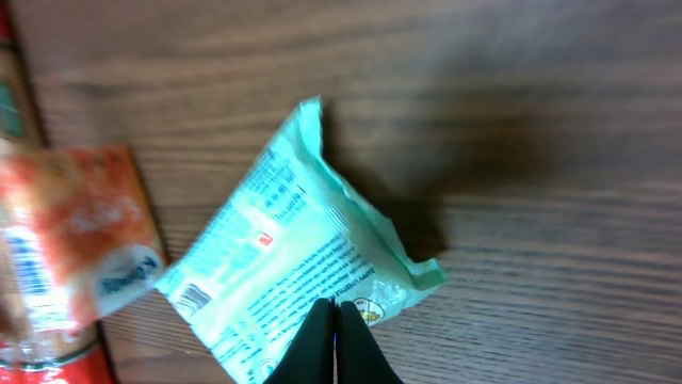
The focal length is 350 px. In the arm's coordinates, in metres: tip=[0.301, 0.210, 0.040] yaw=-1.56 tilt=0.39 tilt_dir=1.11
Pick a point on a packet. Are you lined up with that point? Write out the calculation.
Packet: pixel (296, 244)
Where the gripper would land: (359, 280)
Offset right in the picture ≈ -0.025 m
Offset up in the picture ≈ 0.007 m
Picture right, in the arm's axes = (cos(yaw), sin(yaw)) = (cos(-1.56), sin(-1.56)) = (0.011, -1.000)
Picture up, in the arm's axes = (-sin(yaw), cos(yaw)) = (1.000, 0.011)
Move = offset right × picture right + offset up × picture up = -0.025 × (0.011, -1.000) + 0.007 × (1.000, 0.011) = (0.007, 0.025) m
Goal = tip + move = (0.301, 0.210) + (0.007, 0.025) = (0.308, 0.235) m
Distance to move = √(0.007² + 0.025²) = 0.026 m
Lined up (within 0.02 m)? 0.026 ≥ 0.02, so no
